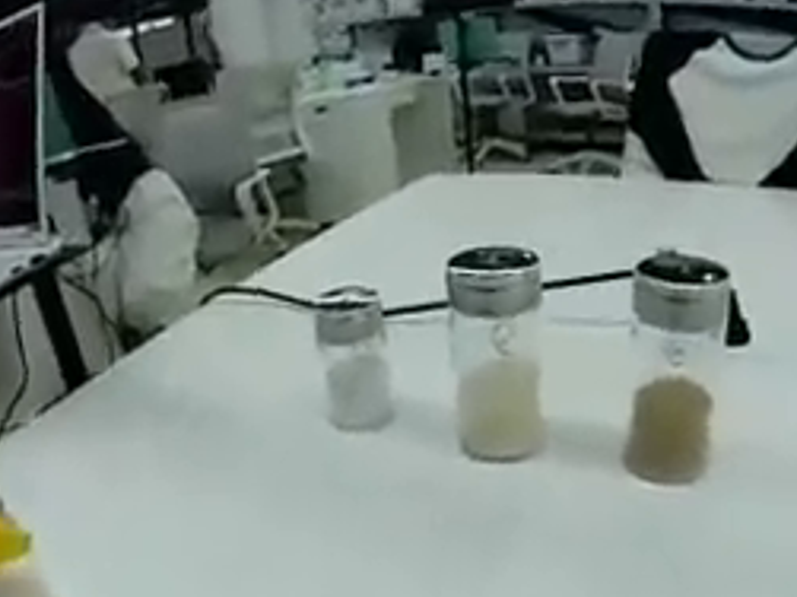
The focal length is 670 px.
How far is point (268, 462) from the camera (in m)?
0.436
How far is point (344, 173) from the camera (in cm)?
338.2
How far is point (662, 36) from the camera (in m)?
1.099
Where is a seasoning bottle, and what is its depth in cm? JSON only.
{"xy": [496, 277], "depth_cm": 35.6}
